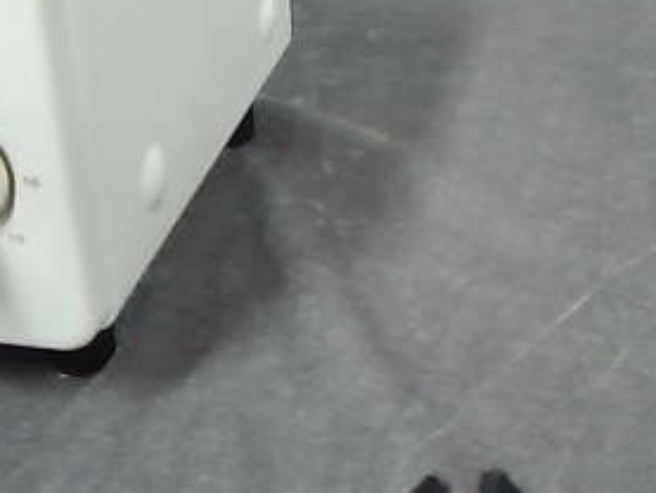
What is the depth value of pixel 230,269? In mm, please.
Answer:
Approx. 360 millimeters
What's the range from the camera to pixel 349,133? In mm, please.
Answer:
Approx. 440 millimeters
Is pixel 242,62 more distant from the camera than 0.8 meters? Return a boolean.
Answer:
False
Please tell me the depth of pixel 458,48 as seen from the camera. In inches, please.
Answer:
Approx. 20.1 inches
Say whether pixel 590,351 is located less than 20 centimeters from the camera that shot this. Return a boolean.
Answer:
False
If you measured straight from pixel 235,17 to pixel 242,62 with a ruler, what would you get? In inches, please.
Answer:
Approx. 0.7 inches
